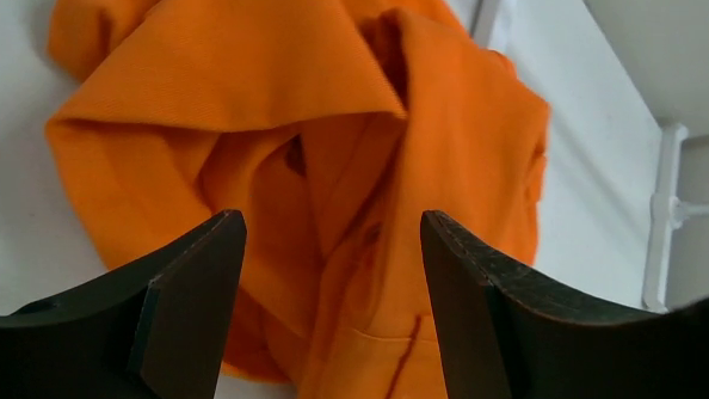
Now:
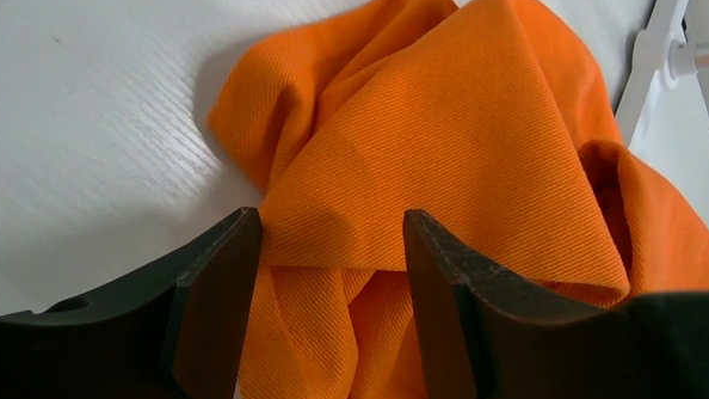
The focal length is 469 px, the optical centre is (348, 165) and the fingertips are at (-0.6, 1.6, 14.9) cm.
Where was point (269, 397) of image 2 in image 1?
[127, 251]
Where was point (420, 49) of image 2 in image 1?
out of view
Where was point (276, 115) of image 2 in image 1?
[100, 33]
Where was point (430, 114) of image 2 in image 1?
[223, 12]
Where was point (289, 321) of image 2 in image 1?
[126, 185]
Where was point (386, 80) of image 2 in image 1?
out of view
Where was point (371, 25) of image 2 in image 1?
out of view
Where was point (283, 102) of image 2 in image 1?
[103, 22]
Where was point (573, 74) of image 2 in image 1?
out of view
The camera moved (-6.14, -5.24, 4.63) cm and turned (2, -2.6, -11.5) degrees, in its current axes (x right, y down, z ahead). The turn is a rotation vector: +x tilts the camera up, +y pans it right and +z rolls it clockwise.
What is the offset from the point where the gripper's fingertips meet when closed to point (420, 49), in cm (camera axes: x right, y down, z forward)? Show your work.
Same point in image 1: out of view, so can't triangulate
Depth by eye ≈ 18.2 cm
Right of the camera = (x − centre x) × depth / focal length = (420 − 348) × 18.2 / 469 = 2.8 cm
Down from the camera = (y − centre y) × depth / focal length = (49 − 165) × 18.2 / 469 = -4.5 cm
From the fingertips = (right, down, depth) − fingertips = (2.8, -4.5, 18.2) − (-0.6, 1.6, 14.9) = (3.4, -6.1, 3.3) cm
Between the fingers? no
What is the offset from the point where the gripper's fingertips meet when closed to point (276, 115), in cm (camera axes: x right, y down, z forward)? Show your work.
Same point in image 1: (100, 33)
Lens distortion: small
Without the rotation = (100, 33) rotated by (-2, 2.6, 11.5) degrees = (157, 10)
Shift in x = 157 − 276 = -119 px
Pixels from centre = 157 − 348 = -191 px
Depth = (focal length × move right − pixels from centre × move ahead) / shift = (469 × (-6.14) − (-191) × 4.63) / (-119) = (-2879.66 − (-884.33)) / (-119) = -1995.33 / (-119) = 16.8 cm
Right of the camera = (x − centre x) × depth / focal length = (276 − 348) × 16.8 / 469 = -2.6 cm
Down from the camera = (y − centre y) × depth / focal length = (115 − 165) × 16.8 / 469 = -1.8 cm
From the fingertips = (right, down, depth) − fingertips = (-2.6, -1.8, 16.8) − (-0.6, 1.6, 14.9) = (-2.0, -3.4, 1.9) cm
Between the fingers? no
